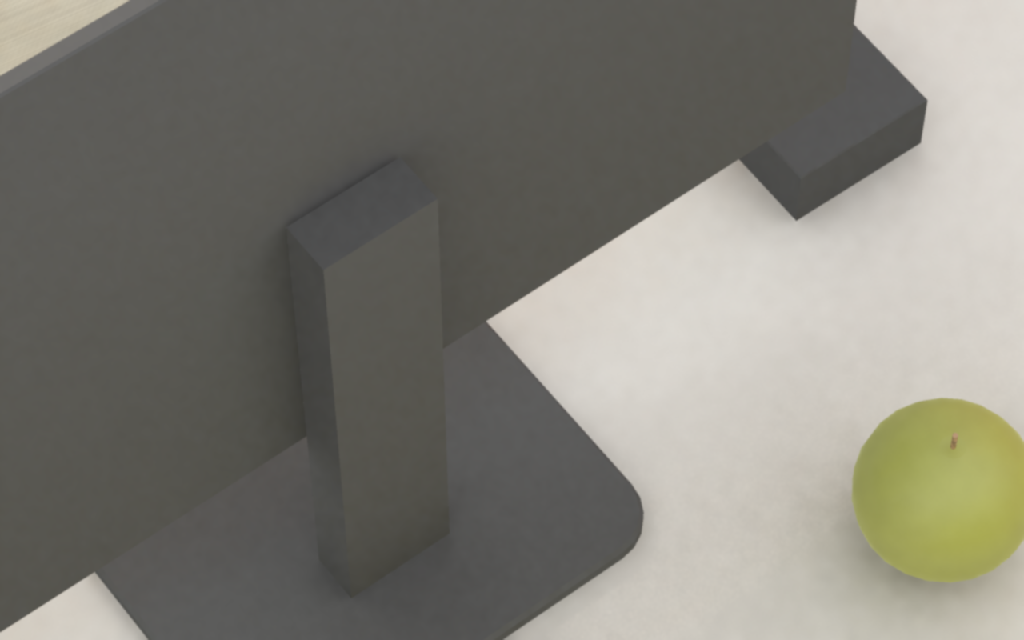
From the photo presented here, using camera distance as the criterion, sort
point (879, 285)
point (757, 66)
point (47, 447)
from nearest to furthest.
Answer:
point (47, 447), point (757, 66), point (879, 285)

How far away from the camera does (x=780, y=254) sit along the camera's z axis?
5.766 ft

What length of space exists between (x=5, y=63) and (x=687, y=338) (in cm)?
57.3

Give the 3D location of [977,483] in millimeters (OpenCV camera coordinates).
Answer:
(204, 72, 1606)

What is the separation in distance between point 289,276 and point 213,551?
0.780 ft

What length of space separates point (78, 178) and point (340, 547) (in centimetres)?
34.6

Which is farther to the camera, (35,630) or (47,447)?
(35,630)

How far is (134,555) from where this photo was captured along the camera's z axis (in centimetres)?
166.0

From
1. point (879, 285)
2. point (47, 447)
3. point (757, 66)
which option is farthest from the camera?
point (879, 285)

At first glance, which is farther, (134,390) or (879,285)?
(879,285)

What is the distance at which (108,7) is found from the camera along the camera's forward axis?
7.029 feet

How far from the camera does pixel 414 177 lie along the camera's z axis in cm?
144.2

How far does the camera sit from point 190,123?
1.337 m

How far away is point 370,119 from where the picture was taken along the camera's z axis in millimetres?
1416

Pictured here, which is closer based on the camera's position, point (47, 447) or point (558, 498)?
point (47, 447)

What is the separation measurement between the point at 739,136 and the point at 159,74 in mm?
399

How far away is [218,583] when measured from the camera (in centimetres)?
165.2

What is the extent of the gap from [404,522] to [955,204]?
334 millimetres

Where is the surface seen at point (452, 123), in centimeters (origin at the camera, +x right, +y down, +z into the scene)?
(-2.4, -7.8, 145.8)

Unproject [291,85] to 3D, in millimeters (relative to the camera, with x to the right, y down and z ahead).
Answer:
(-82, -87, 1362)

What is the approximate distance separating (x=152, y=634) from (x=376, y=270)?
10.72 inches

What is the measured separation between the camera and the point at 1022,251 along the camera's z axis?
5.768 ft

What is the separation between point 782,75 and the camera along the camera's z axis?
1614mm
